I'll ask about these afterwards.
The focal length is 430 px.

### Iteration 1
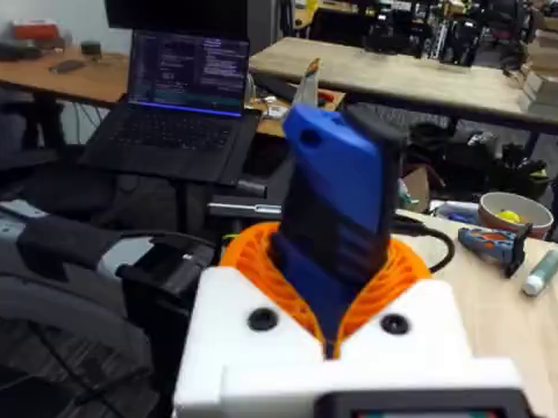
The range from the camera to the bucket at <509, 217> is 87.8 cm.
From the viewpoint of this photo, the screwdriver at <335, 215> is 16.3 cm away.
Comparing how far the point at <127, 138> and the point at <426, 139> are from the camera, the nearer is the point at <127, 138>.
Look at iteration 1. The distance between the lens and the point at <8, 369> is 146.7 cm.

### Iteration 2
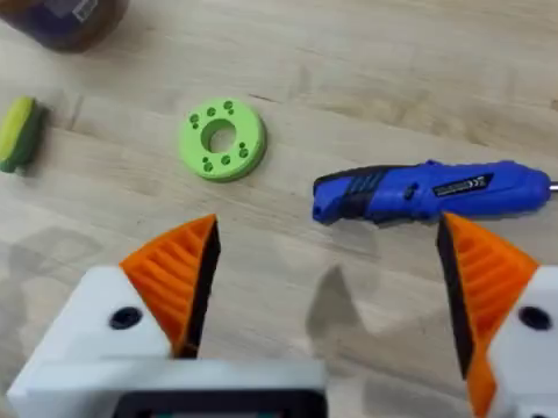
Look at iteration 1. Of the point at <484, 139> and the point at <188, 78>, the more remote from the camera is the point at <484, 139>.

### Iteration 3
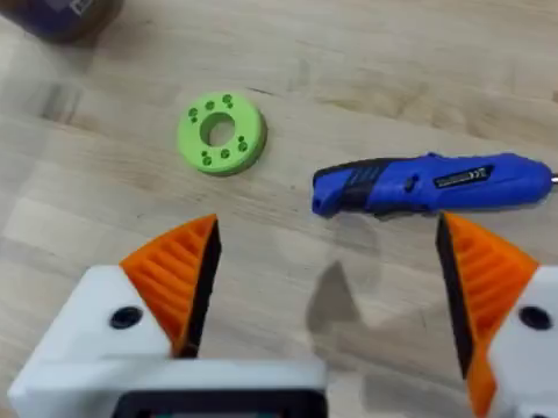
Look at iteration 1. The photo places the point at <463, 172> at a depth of 249.8 cm.
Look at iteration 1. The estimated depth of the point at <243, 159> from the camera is 100.9 cm.
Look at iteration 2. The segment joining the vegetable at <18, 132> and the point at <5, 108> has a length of 7.9 cm.
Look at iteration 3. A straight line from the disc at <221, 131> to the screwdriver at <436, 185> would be 22.8 cm long.
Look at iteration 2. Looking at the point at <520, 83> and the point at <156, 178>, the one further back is the point at <156, 178>.
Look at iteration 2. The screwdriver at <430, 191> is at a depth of 35.2 cm.
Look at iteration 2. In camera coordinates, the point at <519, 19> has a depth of 40.9 cm.
